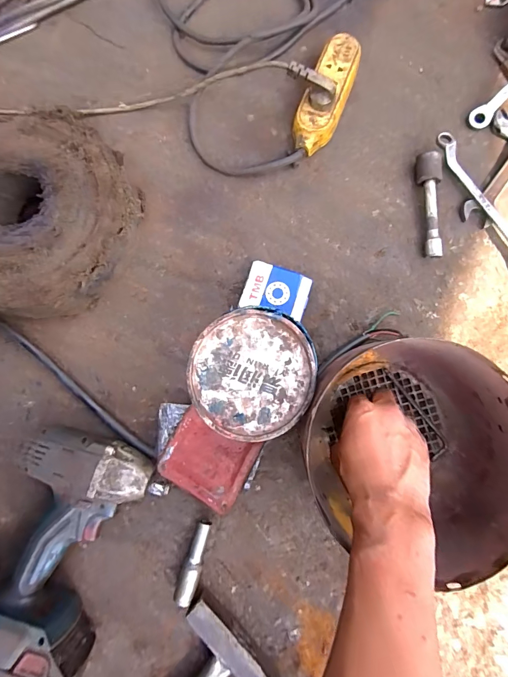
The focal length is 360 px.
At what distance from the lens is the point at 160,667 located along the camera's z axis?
1.434 feet

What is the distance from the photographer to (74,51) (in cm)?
50.4

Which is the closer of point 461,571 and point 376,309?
point 461,571

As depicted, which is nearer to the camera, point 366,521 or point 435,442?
point 366,521

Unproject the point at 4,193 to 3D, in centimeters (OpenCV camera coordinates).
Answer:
(-31.0, -18.5, 43.7)

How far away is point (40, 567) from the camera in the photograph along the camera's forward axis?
40.5 cm

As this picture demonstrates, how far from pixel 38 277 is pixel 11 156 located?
154 mm

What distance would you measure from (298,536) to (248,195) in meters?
0.43

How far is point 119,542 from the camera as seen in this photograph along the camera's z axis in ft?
1.48

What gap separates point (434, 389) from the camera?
0.45m

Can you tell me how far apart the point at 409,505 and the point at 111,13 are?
77.8 centimetres

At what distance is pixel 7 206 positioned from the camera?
17.56 inches

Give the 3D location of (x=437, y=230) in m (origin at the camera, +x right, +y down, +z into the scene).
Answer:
(0.246, -0.147, 0.450)

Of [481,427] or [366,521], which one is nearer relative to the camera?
[366,521]

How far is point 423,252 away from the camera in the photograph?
468mm

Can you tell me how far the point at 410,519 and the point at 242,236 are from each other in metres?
0.36

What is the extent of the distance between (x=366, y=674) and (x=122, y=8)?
2.743 feet

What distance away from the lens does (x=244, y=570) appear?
444mm

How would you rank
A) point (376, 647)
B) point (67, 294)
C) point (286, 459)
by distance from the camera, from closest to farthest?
point (376, 647) < point (67, 294) < point (286, 459)

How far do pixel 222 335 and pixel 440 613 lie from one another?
393mm

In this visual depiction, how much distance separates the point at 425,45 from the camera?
1.581 feet

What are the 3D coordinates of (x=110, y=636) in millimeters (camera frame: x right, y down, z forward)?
(-153, 313, 440)

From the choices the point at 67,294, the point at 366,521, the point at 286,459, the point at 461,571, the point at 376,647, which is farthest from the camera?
the point at 286,459
